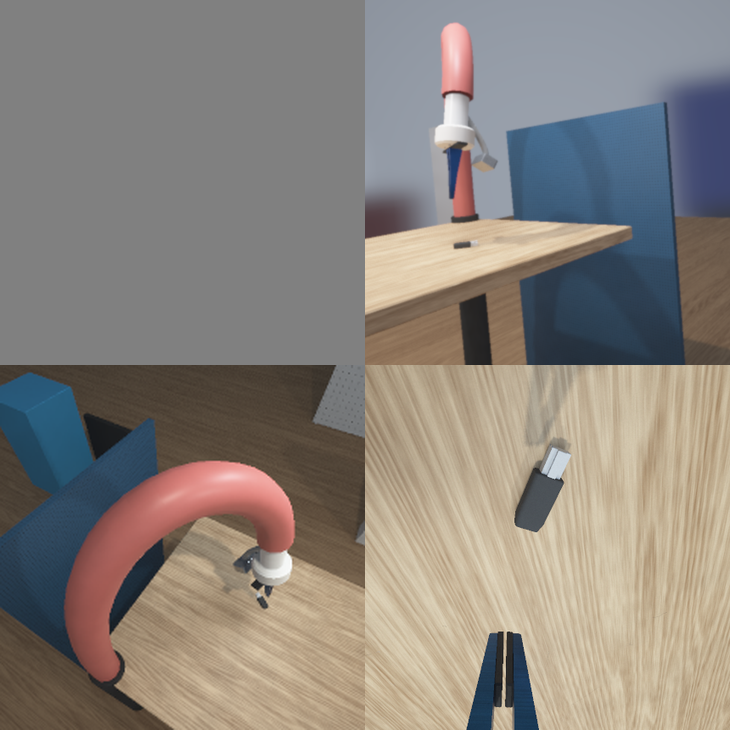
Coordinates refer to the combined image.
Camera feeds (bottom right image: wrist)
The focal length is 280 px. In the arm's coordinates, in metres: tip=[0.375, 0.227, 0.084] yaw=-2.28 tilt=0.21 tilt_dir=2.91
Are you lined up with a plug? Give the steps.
Plug: at (541, 490)
Where the gripper would land: (492, 506)
Offset right in the picture ≈ 0.028 m
Offset up in the picture ≈ 0.015 m
Picture right, in the arm's axes = (cos(yaw), sin(yaw)) = (cos(-2.28), sin(-2.28)) = (-0.651, -0.759)
Picture up, in the arm's axes = (-sin(yaw), cos(yaw)) = (0.759, -0.651)
Move = offset right · picture right + offset up · picture up = 0.028 · (-0.651, -0.759) + 0.015 · (0.759, -0.651) = (-0.007, -0.031) m
Goal = tip + move = (0.375, 0.227) + (-0.007, -0.031) = (0.368, 0.196) m
Distance to move = √((-0.007)² + (-0.031)²) = 0.032 m
Lined up (within 0.02 m)? 0.032 ≥ 0.02, so no
